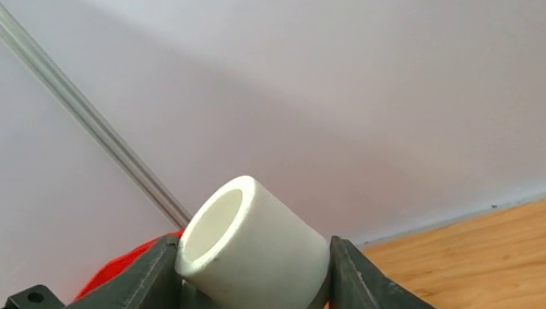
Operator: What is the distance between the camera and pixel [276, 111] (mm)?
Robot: ~763 mm
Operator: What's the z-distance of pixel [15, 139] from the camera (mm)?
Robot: ~819 mm
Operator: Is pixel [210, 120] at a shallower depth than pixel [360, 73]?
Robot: No
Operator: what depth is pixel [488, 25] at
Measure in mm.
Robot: ~577 mm
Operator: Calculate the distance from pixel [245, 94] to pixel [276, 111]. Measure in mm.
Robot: ~59 mm
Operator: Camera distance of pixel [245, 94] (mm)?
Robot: ~770 mm
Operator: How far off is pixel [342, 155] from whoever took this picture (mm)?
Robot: ~760 mm
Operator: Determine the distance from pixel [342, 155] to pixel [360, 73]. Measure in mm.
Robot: ~144 mm
